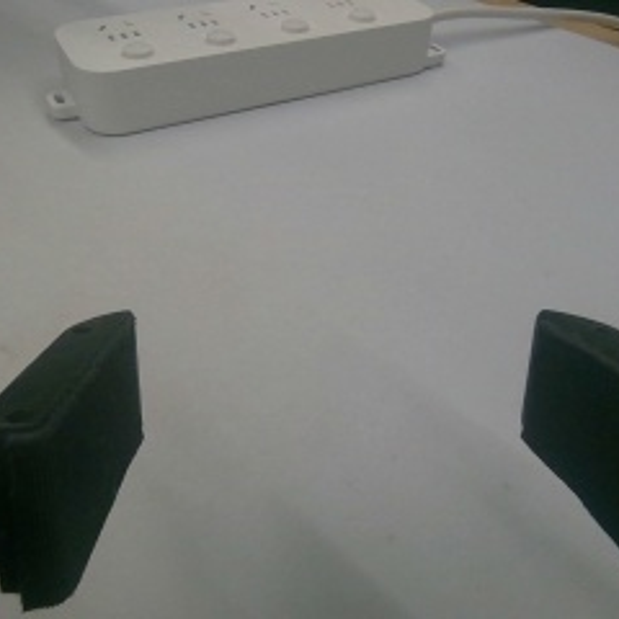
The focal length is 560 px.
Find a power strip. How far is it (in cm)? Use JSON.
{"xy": [174, 65], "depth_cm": 25.7}
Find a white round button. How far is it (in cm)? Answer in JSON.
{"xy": [220, 37], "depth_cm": 27.1}
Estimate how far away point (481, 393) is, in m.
0.17
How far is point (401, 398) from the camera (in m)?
0.17
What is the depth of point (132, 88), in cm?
25.4
